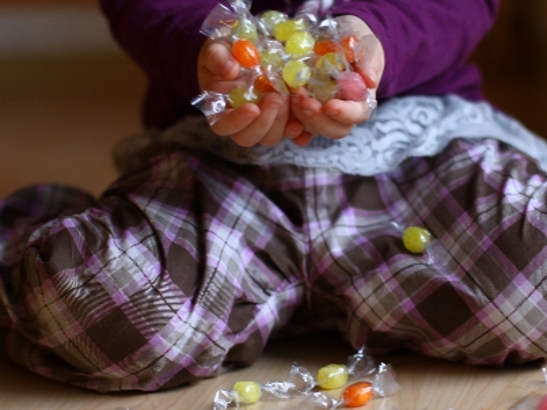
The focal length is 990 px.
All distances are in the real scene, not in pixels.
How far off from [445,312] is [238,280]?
0.54ft

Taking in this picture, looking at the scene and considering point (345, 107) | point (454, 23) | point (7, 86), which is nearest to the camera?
point (345, 107)

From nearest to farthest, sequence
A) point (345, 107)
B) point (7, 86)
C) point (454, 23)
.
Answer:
point (345, 107) < point (454, 23) < point (7, 86)

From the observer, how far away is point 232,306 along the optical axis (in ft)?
2.57

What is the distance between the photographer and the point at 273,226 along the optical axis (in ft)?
2.73

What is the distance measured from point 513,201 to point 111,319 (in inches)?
13.0

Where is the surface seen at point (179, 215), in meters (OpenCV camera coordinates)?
(-0.08, 0.01, 0.82)

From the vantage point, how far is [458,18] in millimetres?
883

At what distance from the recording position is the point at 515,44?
7.44 ft

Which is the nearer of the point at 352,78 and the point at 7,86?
the point at 352,78

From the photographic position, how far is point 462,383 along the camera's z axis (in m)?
0.76

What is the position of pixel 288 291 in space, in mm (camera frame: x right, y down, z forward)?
(12, 71, 821)

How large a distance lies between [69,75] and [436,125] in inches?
69.6

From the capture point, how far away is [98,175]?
4.90ft

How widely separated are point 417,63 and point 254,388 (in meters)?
0.31

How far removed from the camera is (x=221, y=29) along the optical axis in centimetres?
76

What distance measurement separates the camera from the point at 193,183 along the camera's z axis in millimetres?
847

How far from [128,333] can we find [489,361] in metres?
0.28

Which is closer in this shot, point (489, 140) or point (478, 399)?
point (478, 399)

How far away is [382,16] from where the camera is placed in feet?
2.64

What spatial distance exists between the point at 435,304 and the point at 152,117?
1.25 feet

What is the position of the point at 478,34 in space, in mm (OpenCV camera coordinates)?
(191, -158, 922)

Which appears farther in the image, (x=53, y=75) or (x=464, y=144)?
(x=53, y=75)
